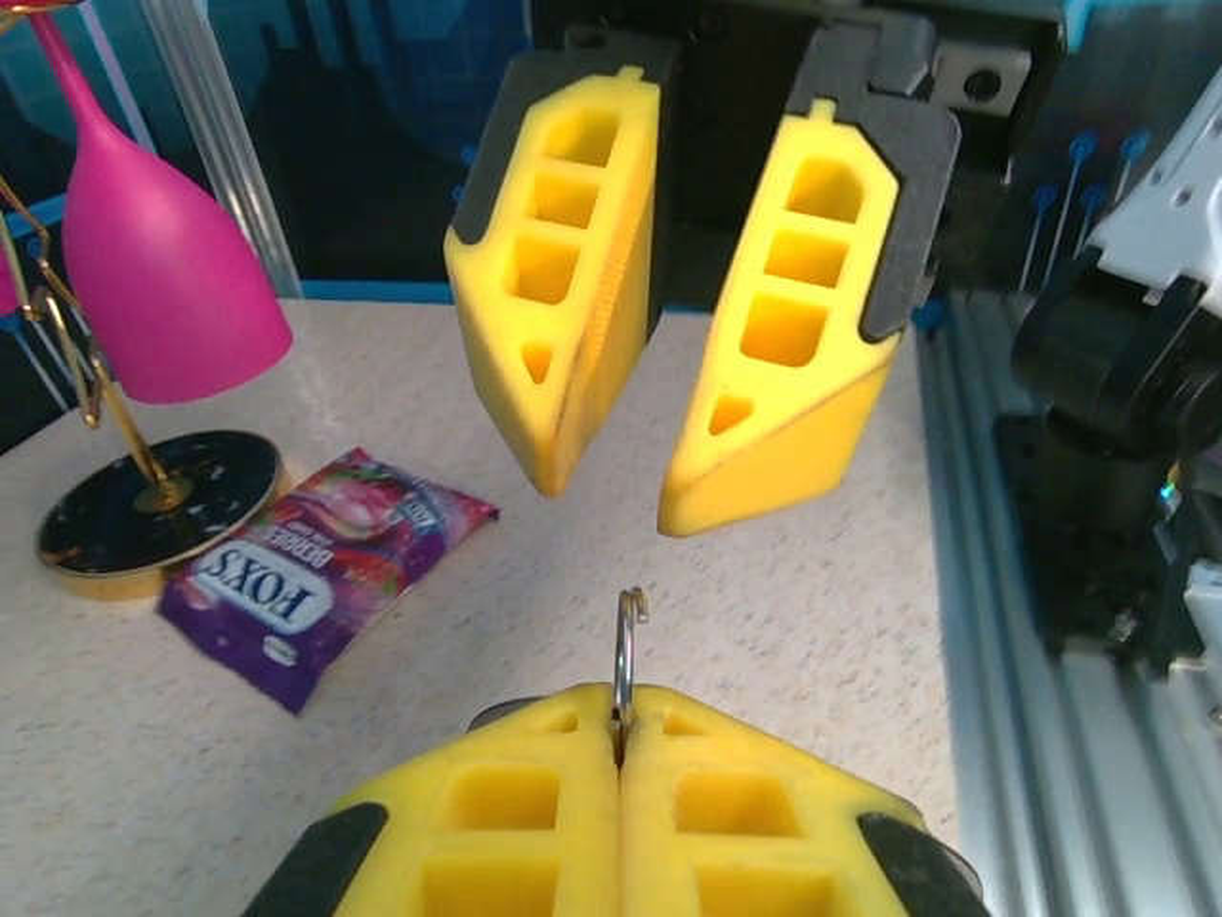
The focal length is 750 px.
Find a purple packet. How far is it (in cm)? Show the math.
Pixel: (316, 574)
Opposite edges: (215, 661), (410, 472)
Span in pixels = √((410 − 215)² + (661 − 472)²) = 272 px
Real span ≈ 15.3 cm
Depth = focal length × real span ÷ span in pixels = 750 × 15.3 ÷ 272 = 42.2 cm
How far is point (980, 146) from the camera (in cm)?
13.8
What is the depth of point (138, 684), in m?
0.393
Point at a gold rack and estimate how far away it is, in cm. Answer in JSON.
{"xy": [151, 507], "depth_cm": 48.6}
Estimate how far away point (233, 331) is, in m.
0.345
